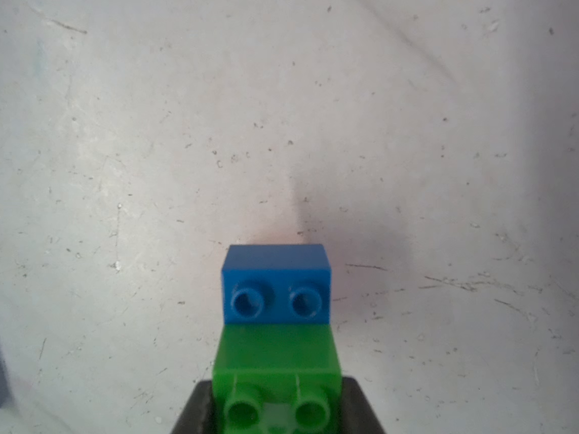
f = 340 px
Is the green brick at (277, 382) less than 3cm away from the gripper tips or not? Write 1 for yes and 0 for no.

1

